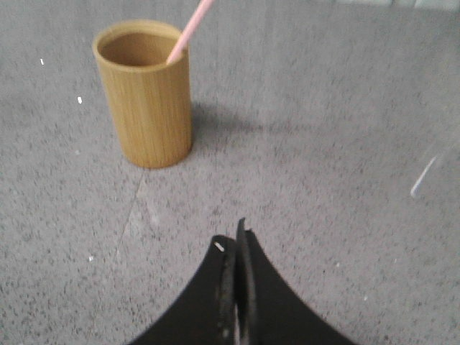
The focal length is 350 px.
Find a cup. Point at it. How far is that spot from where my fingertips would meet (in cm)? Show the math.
Where the fingertips would meet: pixel (236, 261), depth ≈ 11.7 cm
Cup: pixel (147, 90), depth ≈ 30.2 cm
Forward = object depth − fingertip depth = 30.2 − 11.7 = 18.5 cm
Right of the fingertips ≈ -7.1 cm
Down from the fingertips ≈ -9.5 cm
Straight-line distance = √(forward² + right² + down²) = √(18.5² + (-7.1)² + (-9.5)²) = 22.0 cm
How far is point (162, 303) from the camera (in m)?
0.296
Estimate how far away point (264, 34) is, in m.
0.574
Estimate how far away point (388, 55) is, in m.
0.545
